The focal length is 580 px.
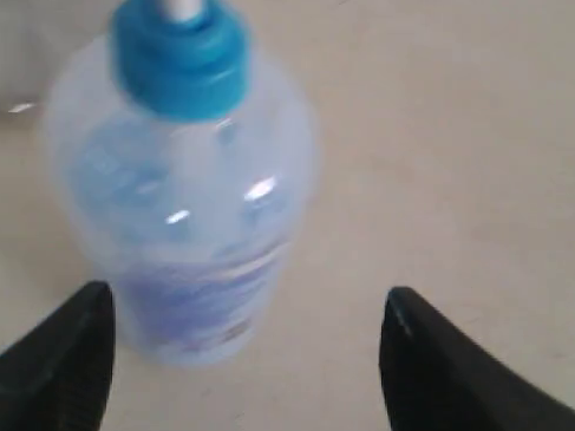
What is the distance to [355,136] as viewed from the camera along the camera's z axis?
388 mm

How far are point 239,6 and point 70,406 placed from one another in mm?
394

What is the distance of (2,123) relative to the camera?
1.174 ft

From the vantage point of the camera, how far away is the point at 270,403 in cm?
30.2

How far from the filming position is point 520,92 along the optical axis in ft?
1.408

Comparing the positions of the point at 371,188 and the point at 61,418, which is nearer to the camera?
the point at 61,418

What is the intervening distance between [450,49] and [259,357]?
0.277m

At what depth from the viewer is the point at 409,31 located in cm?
44.6

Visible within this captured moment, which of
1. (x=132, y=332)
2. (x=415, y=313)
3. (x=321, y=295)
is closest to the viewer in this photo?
(x=415, y=313)

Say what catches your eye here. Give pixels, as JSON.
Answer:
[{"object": "bottle", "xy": [188, 194]}]

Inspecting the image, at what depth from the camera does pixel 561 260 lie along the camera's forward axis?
36.4 centimetres

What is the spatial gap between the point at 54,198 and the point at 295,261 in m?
0.146

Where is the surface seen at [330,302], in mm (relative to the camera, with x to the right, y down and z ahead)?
(23, 48, 330)

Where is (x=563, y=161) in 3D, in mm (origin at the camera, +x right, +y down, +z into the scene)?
(186, -37, 403)

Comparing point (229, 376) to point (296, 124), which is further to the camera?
point (296, 124)

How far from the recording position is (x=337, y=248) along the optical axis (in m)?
0.346

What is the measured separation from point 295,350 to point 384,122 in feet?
0.557

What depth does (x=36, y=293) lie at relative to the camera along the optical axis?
1.017ft
